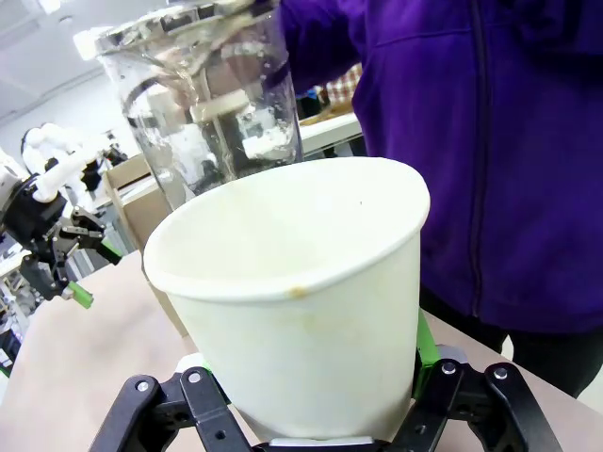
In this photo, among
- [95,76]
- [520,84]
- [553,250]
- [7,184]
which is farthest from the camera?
[95,76]

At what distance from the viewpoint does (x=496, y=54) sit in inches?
7.48

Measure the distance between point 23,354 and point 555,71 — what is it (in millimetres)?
841

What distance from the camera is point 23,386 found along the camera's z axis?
382mm

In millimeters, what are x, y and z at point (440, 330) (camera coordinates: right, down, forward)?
(132, 92, 300)

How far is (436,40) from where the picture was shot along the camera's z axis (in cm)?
22.3

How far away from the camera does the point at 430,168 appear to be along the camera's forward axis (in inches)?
11.13

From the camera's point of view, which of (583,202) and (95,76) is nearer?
(583,202)

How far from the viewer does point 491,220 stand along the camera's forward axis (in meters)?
0.25

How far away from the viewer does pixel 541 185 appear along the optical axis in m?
0.21

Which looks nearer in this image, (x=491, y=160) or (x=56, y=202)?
(x=491, y=160)

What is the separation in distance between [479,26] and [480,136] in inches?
3.28

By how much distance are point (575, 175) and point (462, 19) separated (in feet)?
0.46

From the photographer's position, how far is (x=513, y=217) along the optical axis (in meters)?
0.23

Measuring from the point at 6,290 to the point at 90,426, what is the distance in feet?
7.00

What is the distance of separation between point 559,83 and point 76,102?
6303mm

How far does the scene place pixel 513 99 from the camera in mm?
195

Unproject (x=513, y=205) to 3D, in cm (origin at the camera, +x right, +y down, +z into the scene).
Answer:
(16.3, -2.1, 22.9)

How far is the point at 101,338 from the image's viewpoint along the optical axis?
0.46m

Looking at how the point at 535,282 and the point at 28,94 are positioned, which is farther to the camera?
the point at 28,94

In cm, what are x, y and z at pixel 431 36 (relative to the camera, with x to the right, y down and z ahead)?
(10.3, -15.5, 22.6)

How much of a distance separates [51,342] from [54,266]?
27.1cm

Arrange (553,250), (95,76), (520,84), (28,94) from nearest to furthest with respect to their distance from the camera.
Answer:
(520,84) → (553,250) → (28,94) → (95,76)
